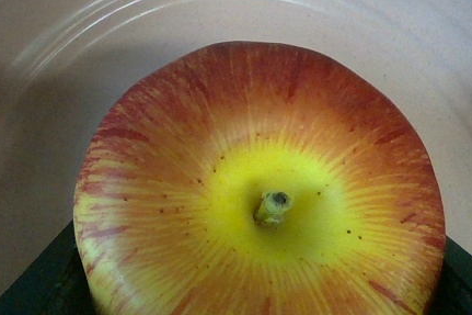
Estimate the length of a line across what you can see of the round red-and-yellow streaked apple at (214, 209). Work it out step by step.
Actual size: about 6.3 cm
Edges: (73, 209), (441, 209)
Size in the image = 441 - 73 = 368 px
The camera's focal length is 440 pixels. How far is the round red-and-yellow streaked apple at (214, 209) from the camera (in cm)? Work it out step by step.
Distance = focal length * actual size / size in the image = 440 * 6.3 / 368 = 7.5 cm
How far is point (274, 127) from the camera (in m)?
0.07
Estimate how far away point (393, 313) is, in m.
0.07
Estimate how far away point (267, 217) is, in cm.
7.0
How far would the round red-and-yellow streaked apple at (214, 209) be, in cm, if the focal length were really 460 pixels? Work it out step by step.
Distance = focal length * actual size / size in the image = 460 * 6.3 / 368 = 7.9 cm
